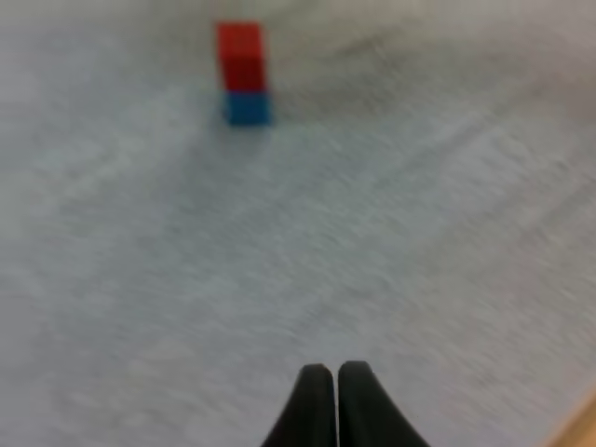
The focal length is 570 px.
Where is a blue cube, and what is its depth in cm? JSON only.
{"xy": [247, 107], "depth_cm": 51.5}
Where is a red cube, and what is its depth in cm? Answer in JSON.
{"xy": [240, 51], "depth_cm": 47.0}
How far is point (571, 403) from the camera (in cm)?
39.9
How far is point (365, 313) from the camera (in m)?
0.434
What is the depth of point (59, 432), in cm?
38.6
